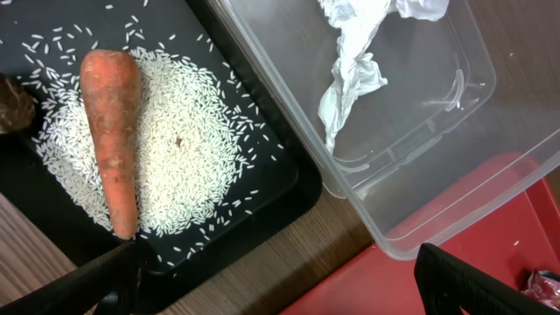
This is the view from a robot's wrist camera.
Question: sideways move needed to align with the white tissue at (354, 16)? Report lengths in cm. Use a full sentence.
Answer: To be in line with the white tissue at (354, 16), the fingertips should slide 5.4 centimeters right.

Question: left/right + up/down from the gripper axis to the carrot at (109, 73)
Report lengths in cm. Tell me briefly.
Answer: You'd move 11.1 centimeters left and 4.1 centimeters up.

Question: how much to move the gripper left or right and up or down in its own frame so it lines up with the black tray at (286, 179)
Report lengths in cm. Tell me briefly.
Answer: Shift 0.6 centimeters right and 5.8 centimeters down.

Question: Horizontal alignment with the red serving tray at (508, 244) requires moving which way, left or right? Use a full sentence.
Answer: Relative to the gripper, the red serving tray at (508, 244) is on the right.

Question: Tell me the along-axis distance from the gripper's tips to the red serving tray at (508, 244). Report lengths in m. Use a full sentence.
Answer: Looking down the gripper's axis, the fingertips are behind the red serving tray at (508, 244) by 0.166 meters.

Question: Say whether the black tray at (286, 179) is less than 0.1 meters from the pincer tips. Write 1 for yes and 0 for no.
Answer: 0

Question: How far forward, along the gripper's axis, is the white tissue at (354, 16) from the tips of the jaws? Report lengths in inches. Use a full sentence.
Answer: Ignoring sideways offset, the white tissue at (354, 16) is ahead of the fingertips along the approach axis by 6.3 inches.

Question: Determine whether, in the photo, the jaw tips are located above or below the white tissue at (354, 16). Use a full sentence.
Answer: The jaw tips appear below the white tissue at (354, 16) in the photo.

